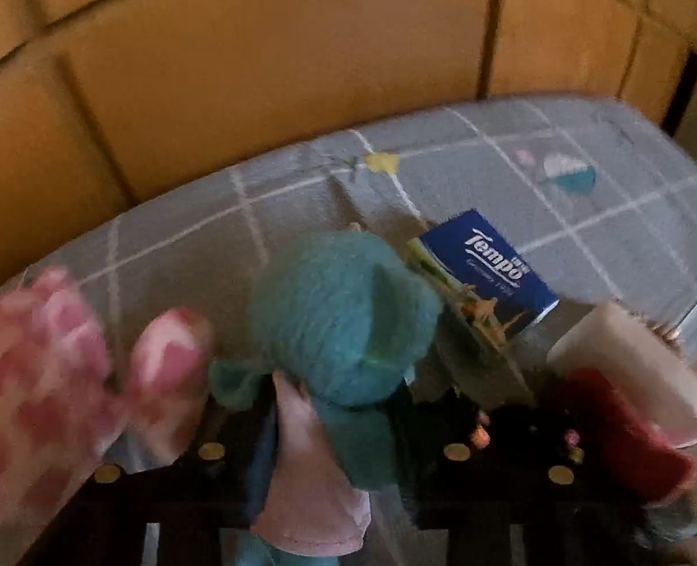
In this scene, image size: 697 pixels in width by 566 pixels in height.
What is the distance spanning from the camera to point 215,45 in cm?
19.7

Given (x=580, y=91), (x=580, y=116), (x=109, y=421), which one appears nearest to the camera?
(x=109, y=421)

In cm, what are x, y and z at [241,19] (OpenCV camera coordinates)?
(-7.3, -18.9, 19.1)

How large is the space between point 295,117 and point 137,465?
27.9 centimetres

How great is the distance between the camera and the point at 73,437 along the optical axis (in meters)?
0.108

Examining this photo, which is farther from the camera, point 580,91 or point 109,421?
point 580,91

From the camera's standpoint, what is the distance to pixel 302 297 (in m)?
0.112

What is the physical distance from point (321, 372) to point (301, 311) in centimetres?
2.0

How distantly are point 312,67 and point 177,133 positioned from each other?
4.71 inches

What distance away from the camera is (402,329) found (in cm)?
10.5

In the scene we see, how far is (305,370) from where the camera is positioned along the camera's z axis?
0.356 ft

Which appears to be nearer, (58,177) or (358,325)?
(358,325)

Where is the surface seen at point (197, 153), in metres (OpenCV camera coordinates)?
(-0.124, -0.108, 0.258)

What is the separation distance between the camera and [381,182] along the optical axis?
0.766 feet

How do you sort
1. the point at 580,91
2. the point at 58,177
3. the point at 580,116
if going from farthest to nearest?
the point at 580,91, the point at 580,116, the point at 58,177

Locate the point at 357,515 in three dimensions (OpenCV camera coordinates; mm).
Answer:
(3, 70, 90)

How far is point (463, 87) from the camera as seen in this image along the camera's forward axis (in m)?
0.326

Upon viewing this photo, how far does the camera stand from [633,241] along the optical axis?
0.674ft

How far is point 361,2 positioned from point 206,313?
26.0 centimetres

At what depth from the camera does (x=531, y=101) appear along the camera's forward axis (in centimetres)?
30.8

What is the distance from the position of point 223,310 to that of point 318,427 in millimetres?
105

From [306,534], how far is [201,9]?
28.9cm

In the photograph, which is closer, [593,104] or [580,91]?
[593,104]
